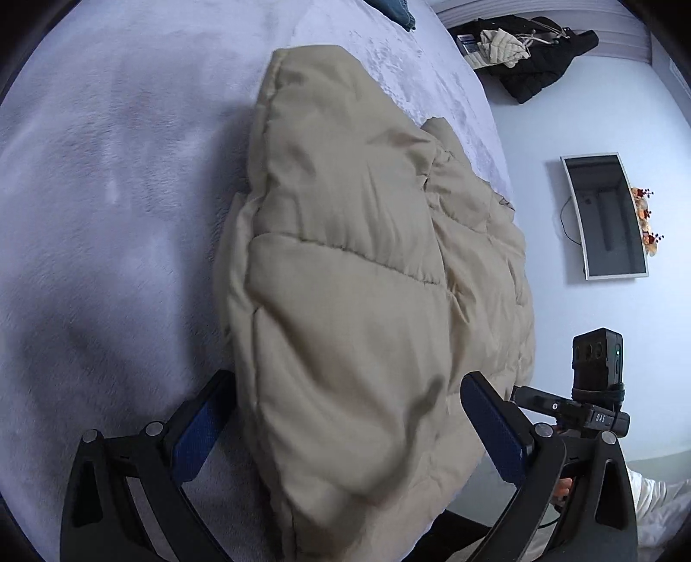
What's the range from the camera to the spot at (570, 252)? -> About 114 cm.
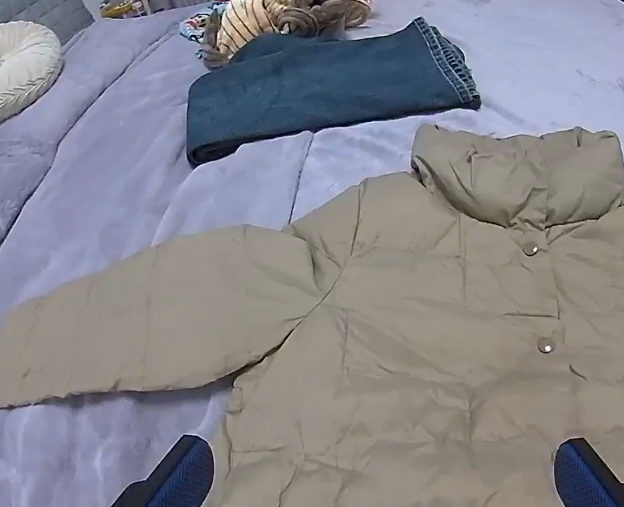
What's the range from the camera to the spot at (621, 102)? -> About 54 cm.
